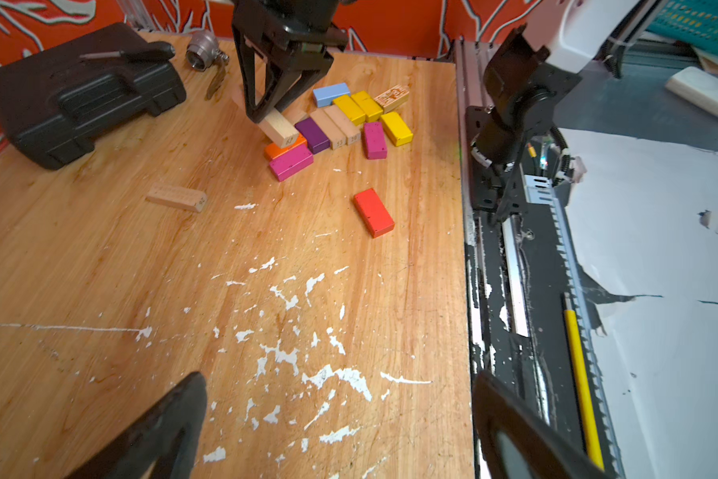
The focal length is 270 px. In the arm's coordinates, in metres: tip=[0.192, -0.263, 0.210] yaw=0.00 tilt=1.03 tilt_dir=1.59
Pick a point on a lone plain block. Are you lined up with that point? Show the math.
Lone plain block: pixel (176, 198)
Going straight down, the gripper lands at: (344, 400)
Gap right in the image: about -0.224 m
Gap up in the image: about 0.222 m
Image right, in the arm's axes = (cos(yaw), sin(yaw)) = (cos(0.00), sin(0.00)) = (1.000, 0.000)
Image up, in the arm's axes = (-sin(yaw), cos(yaw)) = (0.000, 1.000)
Move = gap right * image right + gap up * image up = -0.224 * (1.000, 0.000) + 0.222 * (0.000, 1.000) = (-0.224, 0.222) m
Goal = tip + move = (0.192, -0.263) + (-0.224, 0.222) = (-0.032, -0.041) m
Distance to move = sqrt((-0.224)^2 + 0.222^2) = 0.315 m
Lined up (within 0.02 m)? 0.315 >= 0.02, so no
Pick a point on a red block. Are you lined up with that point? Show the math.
Red block: pixel (373, 212)
Going straight down, the gripper lands at: (344, 400)
Gap right in the image: about 0.041 m
Gap up in the image: about 0.198 m
Image right, in the arm's axes = (cos(yaw), sin(yaw)) = (cos(0.00), sin(0.00)) = (1.000, 0.000)
Image up, in the arm's axes = (-sin(yaw), cos(yaw)) = (0.000, 1.000)
Move = gap right * image right + gap up * image up = 0.041 * (1.000, 0.000) + 0.198 * (0.000, 1.000) = (0.041, 0.198) m
Goal = tip + move = (0.192, -0.263) + (0.041, 0.198) = (0.233, -0.065) m
Distance to move = sqrt(0.041^2 + 0.198^2) = 0.202 m
Lined up (within 0.02 m)? 0.202 >= 0.02, so no
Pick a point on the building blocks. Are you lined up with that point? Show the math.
Building blocks: pixel (340, 121)
Going straight down, the gripper lands at: (344, 400)
Gap right in the image: about -0.001 m
Gap up in the image: about 0.362 m
Image right, in the arm's axes = (cos(yaw), sin(yaw)) = (cos(0.00), sin(0.00)) = (1.000, 0.000)
Image up, in the arm's axes = (-sin(yaw), cos(yaw)) = (0.000, 1.000)
Move = gap right * image right + gap up * image up = -0.001 * (1.000, 0.000) + 0.362 * (0.000, 1.000) = (-0.001, 0.362) m
Goal = tip + move = (0.192, -0.263) + (-0.001, 0.362) = (0.191, 0.099) m
Distance to move = sqrt((-0.001)^2 + 0.362^2) = 0.362 m
Lined up (within 0.02 m)? 0.362 >= 0.02, so no
